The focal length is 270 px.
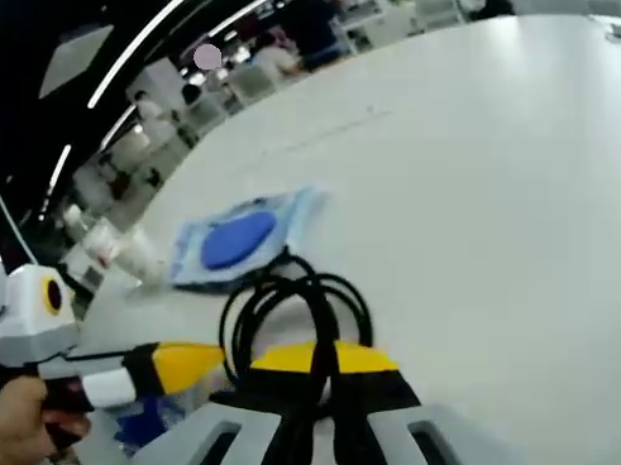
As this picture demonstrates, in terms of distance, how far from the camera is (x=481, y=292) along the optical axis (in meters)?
0.14

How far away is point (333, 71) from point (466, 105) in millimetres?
581

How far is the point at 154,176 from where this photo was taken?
3.92 meters

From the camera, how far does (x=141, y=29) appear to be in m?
2.52

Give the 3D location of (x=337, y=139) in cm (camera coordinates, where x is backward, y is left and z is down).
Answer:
(-36.4, -3.7, -13.2)

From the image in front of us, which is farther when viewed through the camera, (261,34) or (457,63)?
(261,34)

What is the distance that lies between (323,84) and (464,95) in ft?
1.51

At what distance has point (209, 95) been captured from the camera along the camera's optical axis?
98.71 inches

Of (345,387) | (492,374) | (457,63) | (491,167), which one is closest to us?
(345,387)

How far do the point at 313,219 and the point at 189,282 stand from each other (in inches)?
6.24

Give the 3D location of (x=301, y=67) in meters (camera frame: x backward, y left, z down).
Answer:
(-2.253, 0.098, -1.597)

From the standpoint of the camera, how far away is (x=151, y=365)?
12.4 cm

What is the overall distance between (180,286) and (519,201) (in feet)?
1.22

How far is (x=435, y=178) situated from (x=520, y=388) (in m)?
0.18

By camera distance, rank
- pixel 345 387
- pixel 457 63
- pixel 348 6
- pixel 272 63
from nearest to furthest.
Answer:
pixel 345 387 < pixel 457 63 < pixel 272 63 < pixel 348 6

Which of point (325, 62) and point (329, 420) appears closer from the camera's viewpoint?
point (329, 420)

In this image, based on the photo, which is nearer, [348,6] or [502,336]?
[502,336]

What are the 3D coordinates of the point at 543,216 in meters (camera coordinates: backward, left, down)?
(-0.136, -0.164, -0.010)

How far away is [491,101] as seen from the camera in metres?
0.25

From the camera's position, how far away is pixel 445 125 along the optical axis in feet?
0.86

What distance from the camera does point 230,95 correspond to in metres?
2.65

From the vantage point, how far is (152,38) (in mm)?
3535

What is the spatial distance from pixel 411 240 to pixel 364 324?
7.3 cm
